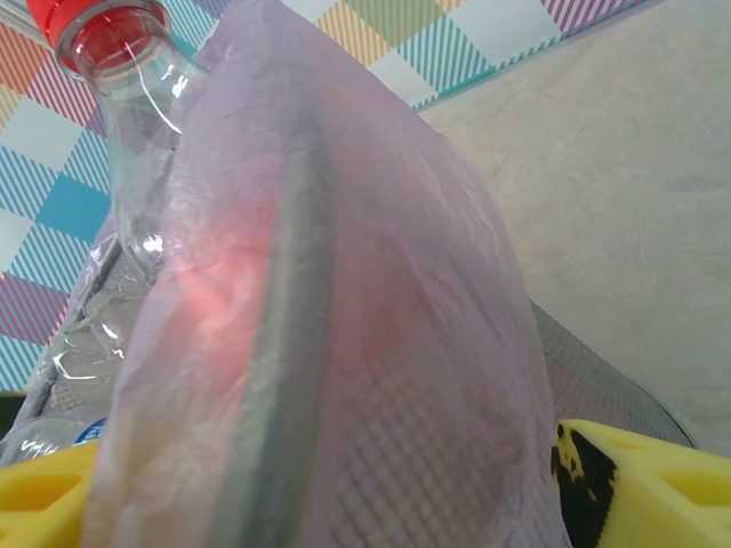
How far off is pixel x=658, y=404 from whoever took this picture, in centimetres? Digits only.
26.0

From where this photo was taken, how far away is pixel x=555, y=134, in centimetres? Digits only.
40.4

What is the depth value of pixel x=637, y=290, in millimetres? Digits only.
296

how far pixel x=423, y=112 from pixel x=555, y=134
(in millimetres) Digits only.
229

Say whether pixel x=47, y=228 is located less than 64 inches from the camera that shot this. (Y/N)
Y

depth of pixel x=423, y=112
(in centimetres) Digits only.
59.3

